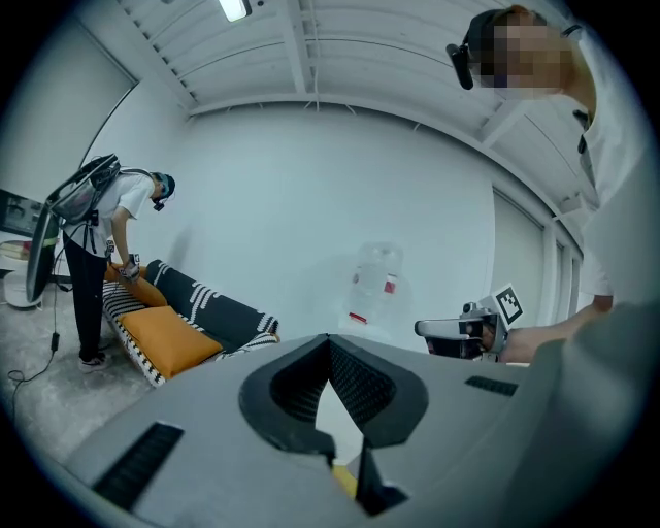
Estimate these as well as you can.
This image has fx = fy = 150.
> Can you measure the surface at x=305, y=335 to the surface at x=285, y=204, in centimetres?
103.6 cm
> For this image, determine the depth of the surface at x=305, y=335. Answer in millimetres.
1066 mm
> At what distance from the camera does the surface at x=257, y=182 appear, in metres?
1.253 m
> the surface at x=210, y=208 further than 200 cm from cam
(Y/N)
N
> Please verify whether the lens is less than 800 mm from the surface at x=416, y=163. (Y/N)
N
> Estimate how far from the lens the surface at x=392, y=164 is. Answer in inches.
46.7 in
